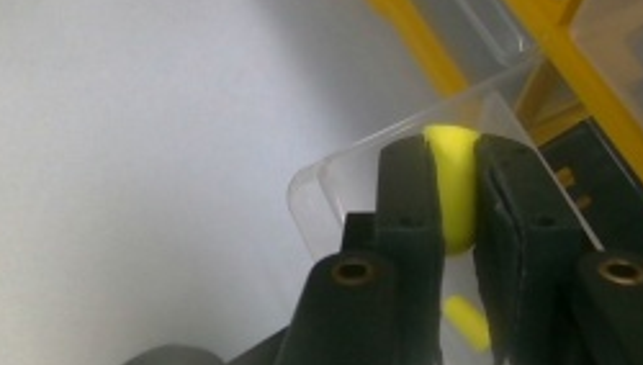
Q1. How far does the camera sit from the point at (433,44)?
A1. 28.1 centimetres

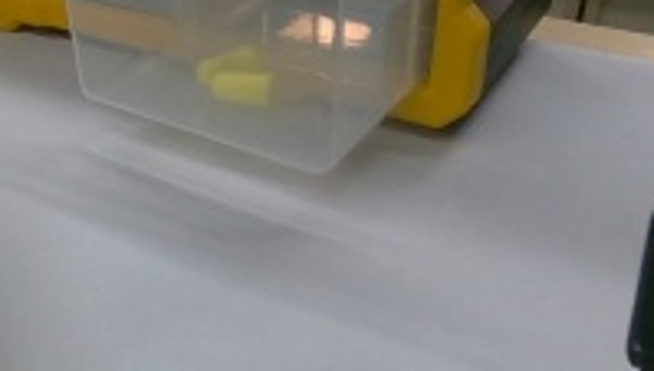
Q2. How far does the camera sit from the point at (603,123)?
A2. 32.6 centimetres

